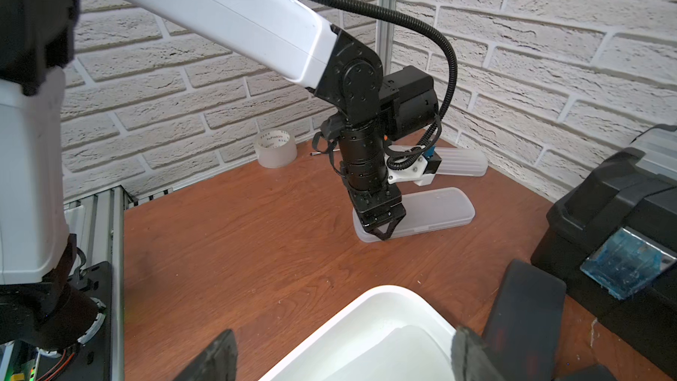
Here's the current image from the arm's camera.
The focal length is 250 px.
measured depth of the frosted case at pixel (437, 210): 18.4 in
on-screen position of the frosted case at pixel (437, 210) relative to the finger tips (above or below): above
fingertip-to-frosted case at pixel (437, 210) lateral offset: right 6.5 in
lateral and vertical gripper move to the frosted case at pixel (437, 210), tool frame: right 6.5 in, down 5.4 in
